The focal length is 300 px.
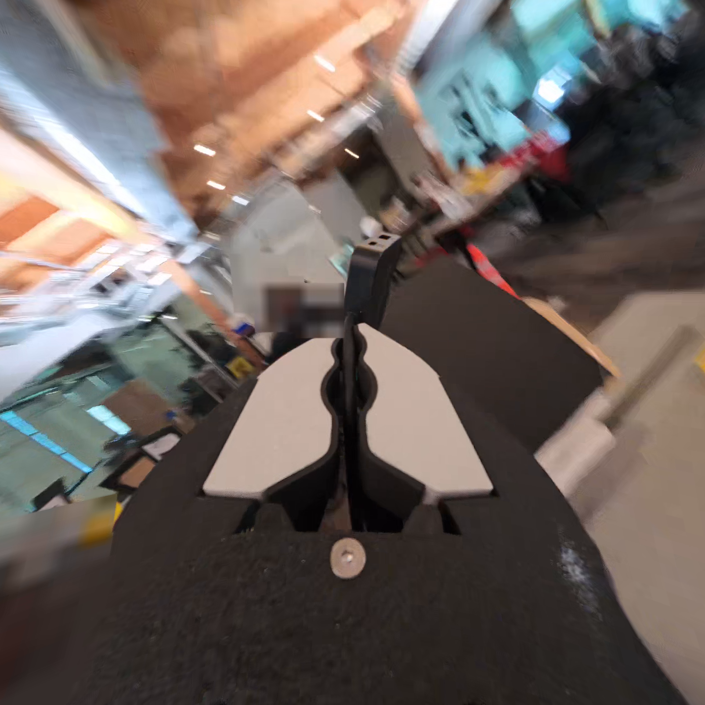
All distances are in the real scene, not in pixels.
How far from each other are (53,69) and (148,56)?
1172 millimetres

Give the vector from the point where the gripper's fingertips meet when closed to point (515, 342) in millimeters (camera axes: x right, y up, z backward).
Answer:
(318, 10, -432)

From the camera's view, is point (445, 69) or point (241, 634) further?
point (445, 69)

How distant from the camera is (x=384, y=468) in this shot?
0.221ft

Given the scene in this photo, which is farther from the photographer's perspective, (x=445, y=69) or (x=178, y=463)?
(x=445, y=69)

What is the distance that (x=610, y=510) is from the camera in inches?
19.92

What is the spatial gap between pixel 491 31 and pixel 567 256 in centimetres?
430.7

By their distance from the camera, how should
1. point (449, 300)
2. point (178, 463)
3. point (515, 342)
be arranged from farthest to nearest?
point (449, 300)
point (515, 342)
point (178, 463)

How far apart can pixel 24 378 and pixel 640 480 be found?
6132 millimetres

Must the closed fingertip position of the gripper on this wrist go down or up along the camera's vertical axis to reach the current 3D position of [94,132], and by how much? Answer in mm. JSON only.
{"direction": "up", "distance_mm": 1247}

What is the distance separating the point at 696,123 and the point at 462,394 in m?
4.784

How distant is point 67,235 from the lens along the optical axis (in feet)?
12.271

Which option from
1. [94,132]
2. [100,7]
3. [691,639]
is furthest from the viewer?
[100,7]

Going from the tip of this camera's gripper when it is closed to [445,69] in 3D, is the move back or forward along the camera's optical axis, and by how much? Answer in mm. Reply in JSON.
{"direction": "forward", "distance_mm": 4532}

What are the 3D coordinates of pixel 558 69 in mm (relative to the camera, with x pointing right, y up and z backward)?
(2880, 3964, -4139)

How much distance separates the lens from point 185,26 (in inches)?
83.65

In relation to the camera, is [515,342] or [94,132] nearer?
[515,342]

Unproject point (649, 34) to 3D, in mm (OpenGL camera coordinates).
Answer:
(2424, 2594, -2412)

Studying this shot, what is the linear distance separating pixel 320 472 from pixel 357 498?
0.040 meters

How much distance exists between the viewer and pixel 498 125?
4745mm

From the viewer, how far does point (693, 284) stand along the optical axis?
154.8cm

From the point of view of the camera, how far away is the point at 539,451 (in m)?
0.513

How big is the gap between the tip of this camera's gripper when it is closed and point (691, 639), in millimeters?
593

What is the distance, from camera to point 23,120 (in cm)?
146.8

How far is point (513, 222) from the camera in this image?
4.011 m

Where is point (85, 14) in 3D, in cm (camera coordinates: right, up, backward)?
(-174.8, 221.0, -193.6)

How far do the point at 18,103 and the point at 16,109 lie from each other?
2.87 inches
